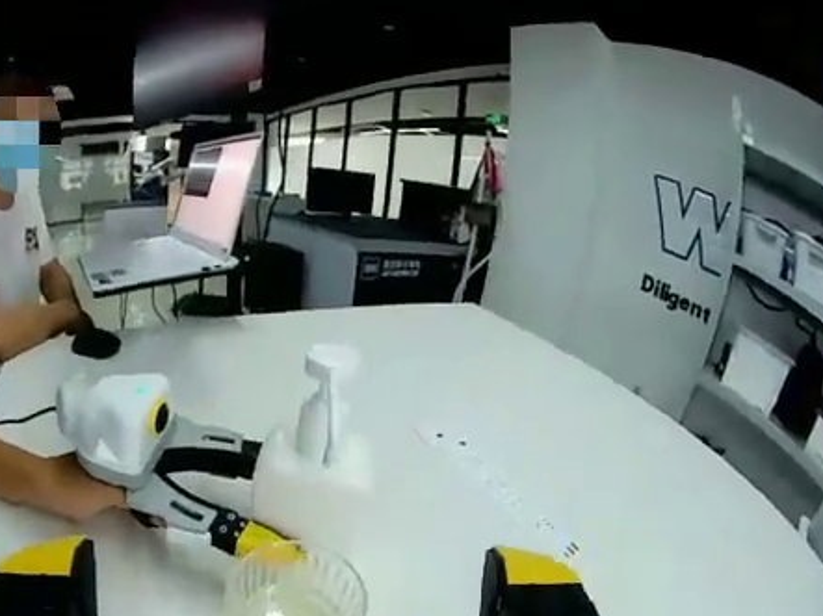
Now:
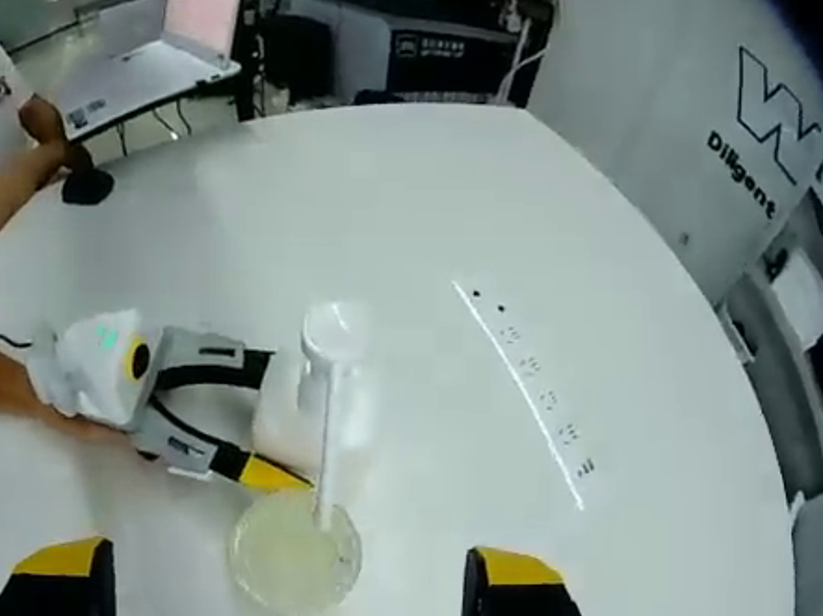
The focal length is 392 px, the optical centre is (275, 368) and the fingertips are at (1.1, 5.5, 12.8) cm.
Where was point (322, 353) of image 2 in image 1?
[322, 362]
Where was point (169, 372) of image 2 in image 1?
[174, 451]
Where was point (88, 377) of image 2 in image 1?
[116, 416]
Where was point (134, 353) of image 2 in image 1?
[159, 408]
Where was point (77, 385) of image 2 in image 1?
[101, 427]
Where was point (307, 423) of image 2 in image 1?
[305, 470]
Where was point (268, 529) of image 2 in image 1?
[263, 585]
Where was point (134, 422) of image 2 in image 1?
[142, 478]
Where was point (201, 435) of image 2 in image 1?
[201, 501]
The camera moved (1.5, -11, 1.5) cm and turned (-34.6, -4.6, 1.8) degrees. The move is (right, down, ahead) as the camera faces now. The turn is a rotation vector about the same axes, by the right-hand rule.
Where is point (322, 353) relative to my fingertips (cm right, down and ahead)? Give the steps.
In image 1: (322, 362)
Lens distortion: small
Corrected for the turn = (322, 362) rotated by (34.6, 4.6, -1.8) degrees = (365, 83)
Disparity in y = 83 − 353 = -270 px
Pixels from centre = 83 − 368 = -285 px
Depth = (focal length × move down − pixels from centre × move ahead) ÷ disparity = (392 × (-11) − (-285) × 1.5) ÷ (-270) = (-4312 − (-427.5)) ÷ (-270) = -3884.5 ÷ (-270) = 14.4 cm
Right of the camera = (x − centre x) × depth ÷ focal length = (322 − 275) × 14.4 ÷ 392 = 1.7 cm
Down from the camera = (y − centre y) × depth ÷ focal length = (353 − 368) × 14.4 ÷ 392 = -0.6 cm
From the fingertips = (right, down, depth) − fingertips = (1.7, -0.6, 14.4) − (1.1, 5.5, 12.8) = (0.6, -6.1, 1.6) cm
Between the fingers? no
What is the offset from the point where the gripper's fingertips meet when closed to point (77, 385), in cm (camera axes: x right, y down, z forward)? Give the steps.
In image 1: (101, 427)
Lens distortion: significant, but it mostly cancels in the depth
Corrected for the turn = (101, 427) rotated by (34.6, 4.6, -1.8) degrees = (122, 184)
Disparity in y = 184 − 385 = -201 px
Pixels from centre = 184 − 368 = -184 px
Depth = (focal length × move down − pixels from centre × move ahead) ÷ disparity = (392 × (-11) − (-184) × 1.5) ÷ (-201) = (-4312 − (-276)) ÷ (-201) = -4036 ÷ (-201) = 20.1 cm
Right of the camera ≈ -11.2 cm
Down from the camera ≈ 0.9 cm
From the fingertips = (right, down, depth) − fingertips = (-11.2, 0.9, 20.1) − (1.1, 5.5, 12.8) = (-12.3, -4.6, 7.3) cm
Between the fingers? no
